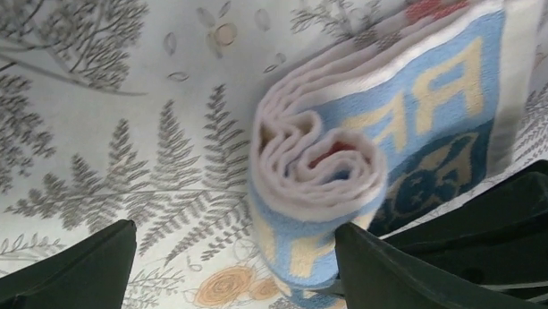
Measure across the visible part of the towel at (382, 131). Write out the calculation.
Physical span ~ 15.4 cm
Edge pixels: (254, 232), (543, 5)
Apparent span = sqrt((543 - 254)**2 + (232 - 5)**2) = 367 px
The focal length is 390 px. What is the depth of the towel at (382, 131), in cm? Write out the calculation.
Distance = focal length * physical span / apparent span = 390 * 15.4 / 367 = 16.4 cm
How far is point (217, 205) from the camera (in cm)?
18.6
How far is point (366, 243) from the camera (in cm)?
11.6
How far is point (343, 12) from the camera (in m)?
0.145
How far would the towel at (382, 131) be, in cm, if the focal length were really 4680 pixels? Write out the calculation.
Distance = focal length * physical span / apparent span = 4680 * 15.4 / 367 = 196.4 cm
